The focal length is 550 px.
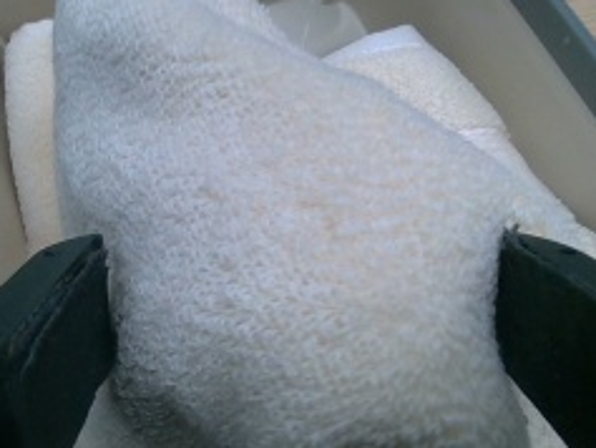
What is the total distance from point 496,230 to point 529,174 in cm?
10.9

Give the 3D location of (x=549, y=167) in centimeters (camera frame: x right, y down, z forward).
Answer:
(8.1, -1.8, 18.6)

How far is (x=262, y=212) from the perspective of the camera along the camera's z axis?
0.084 m

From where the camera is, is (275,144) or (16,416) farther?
(275,144)

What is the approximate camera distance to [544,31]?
177 millimetres

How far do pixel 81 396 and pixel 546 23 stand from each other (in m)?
0.169

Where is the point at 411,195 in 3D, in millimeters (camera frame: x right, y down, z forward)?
(17, -4, 88)

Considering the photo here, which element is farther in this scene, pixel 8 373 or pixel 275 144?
pixel 275 144

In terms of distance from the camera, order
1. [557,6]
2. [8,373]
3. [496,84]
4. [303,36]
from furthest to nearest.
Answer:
[303,36]
[496,84]
[557,6]
[8,373]

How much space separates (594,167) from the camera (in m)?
0.170

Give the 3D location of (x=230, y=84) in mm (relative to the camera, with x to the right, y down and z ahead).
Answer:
(-12, -23, 91)

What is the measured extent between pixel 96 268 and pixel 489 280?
0.206 ft

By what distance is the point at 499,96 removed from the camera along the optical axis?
0.200 meters

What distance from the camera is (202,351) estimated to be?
7.9 centimetres

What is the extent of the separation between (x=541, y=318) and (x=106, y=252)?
0.069 meters

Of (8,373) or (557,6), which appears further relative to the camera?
(557,6)

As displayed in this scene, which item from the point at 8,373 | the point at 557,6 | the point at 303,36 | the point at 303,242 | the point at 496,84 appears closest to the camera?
the point at 8,373

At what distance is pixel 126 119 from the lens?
0.094m

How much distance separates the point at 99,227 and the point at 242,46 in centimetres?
4.0

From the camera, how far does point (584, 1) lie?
0.302 m

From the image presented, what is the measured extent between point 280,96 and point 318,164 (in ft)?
0.045

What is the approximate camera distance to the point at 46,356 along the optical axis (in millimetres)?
67

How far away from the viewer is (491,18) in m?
0.194
